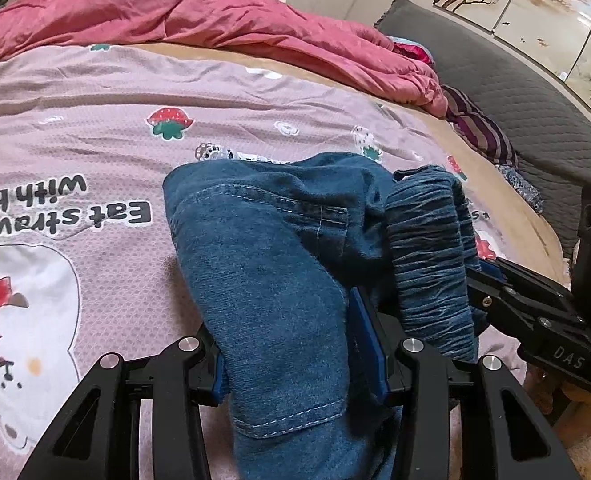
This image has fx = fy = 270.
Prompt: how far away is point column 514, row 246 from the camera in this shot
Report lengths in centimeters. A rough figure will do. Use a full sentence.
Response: The z-distance from the camera to point column 514, row 246 is 46 cm.

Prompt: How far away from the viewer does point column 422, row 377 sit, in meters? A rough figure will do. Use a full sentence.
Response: The z-distance from the camera to point column 422, row 377 is 0.06 m.

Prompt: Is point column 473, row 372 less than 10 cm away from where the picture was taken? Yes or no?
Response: yes

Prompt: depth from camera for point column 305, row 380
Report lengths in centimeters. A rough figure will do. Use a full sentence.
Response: The distance from the camera to point column 305, row 380 is 8 cm.

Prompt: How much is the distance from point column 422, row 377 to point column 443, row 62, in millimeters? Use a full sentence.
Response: In the real scene, point column 422, row 377 and point column 443, row 62 are separated by 1884 mm, point to point.

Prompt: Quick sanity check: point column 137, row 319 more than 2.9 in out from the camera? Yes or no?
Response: yes

